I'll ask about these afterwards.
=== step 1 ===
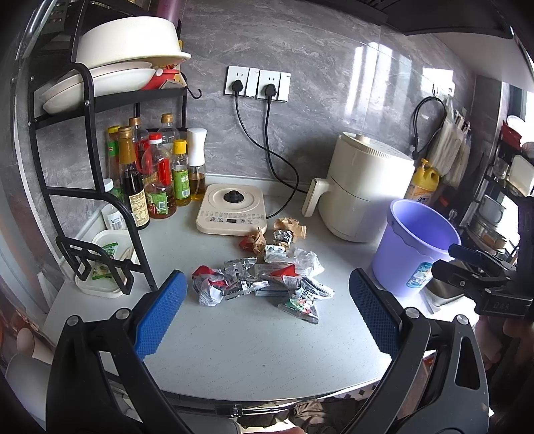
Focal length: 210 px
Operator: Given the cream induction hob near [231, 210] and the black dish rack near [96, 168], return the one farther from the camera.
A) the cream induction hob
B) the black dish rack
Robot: A)
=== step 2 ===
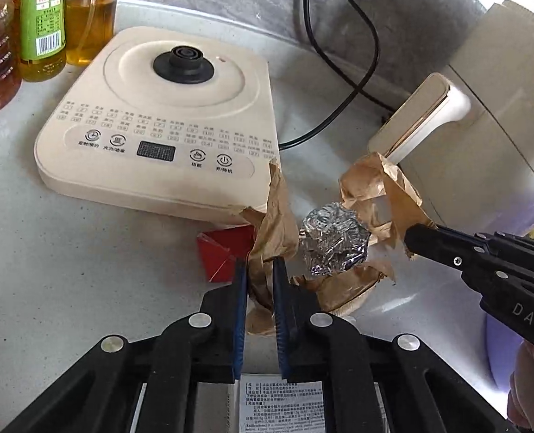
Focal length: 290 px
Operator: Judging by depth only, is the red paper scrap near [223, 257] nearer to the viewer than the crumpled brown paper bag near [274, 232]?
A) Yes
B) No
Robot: B)
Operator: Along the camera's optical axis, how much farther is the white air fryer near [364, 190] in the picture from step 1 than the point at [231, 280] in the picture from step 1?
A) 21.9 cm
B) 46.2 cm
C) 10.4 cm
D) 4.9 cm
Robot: C)
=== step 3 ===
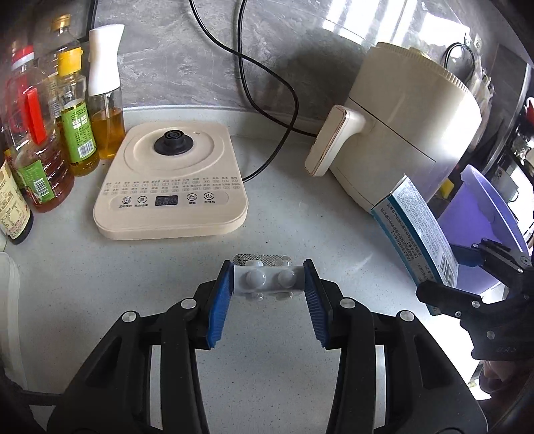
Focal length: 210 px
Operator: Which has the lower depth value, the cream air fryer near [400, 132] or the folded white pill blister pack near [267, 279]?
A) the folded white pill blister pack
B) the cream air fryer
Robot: A)
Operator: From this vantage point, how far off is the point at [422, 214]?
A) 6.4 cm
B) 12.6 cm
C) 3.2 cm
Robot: B)
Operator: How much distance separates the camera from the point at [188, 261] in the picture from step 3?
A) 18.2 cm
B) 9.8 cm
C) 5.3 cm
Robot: A)
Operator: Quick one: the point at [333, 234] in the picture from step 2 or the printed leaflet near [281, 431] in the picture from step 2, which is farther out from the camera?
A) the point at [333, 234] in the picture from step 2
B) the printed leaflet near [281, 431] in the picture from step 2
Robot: A)
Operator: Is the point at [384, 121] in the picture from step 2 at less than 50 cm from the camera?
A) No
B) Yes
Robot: B)
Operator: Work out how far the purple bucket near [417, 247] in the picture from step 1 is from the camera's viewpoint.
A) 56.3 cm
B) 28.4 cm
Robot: B)
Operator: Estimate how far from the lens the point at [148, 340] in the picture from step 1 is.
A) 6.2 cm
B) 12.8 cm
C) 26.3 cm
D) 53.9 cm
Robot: A)
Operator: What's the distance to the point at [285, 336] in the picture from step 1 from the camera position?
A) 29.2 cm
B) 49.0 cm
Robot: A)
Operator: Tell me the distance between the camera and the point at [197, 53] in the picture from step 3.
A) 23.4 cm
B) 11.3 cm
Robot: A)
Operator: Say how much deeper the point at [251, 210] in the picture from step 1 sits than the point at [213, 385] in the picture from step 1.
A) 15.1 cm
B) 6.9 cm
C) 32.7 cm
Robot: C)
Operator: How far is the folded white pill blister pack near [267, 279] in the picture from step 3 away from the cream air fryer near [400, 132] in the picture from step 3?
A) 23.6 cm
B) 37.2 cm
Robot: A)
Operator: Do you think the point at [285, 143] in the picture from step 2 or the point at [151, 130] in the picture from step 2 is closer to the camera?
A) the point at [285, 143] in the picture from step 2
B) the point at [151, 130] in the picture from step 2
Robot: B)
